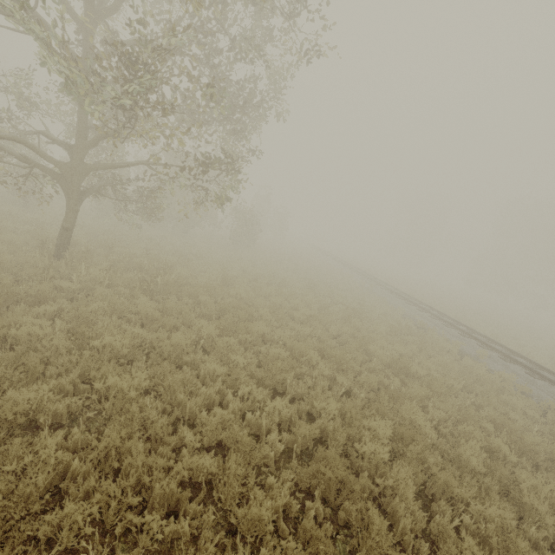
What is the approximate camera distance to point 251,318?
393 inches

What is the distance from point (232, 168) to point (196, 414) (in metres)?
8.32

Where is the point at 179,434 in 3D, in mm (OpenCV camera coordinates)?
(-1548, 2497, 4402)

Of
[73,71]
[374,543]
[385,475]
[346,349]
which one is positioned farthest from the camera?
[346,349]

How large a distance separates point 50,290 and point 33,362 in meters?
3.43

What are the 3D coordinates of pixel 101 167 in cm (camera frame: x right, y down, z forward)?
(-598, -372, 940)

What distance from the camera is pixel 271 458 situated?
14.9 feet

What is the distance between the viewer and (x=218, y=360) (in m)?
6.56

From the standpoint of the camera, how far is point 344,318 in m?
12.1

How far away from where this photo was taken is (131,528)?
3096 millimetres

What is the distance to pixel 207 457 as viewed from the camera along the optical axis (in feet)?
13.1

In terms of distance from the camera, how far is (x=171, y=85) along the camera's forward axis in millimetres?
10586

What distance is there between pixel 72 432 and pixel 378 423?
5.52 metres

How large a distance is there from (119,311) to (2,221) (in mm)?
8663

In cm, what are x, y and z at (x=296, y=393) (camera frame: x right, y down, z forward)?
(44, 273, 655)

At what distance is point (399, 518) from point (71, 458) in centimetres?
468

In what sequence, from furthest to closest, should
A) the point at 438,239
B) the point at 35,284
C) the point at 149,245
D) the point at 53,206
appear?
the point at 438,239 > the point at 53,206 > the point at 149,245 > the point at 35,284

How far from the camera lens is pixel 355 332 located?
1130 cm

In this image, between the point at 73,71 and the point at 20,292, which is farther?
the point at 20,292

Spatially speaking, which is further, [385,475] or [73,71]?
[73,71]

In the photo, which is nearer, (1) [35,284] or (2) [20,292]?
(2) [20,292]
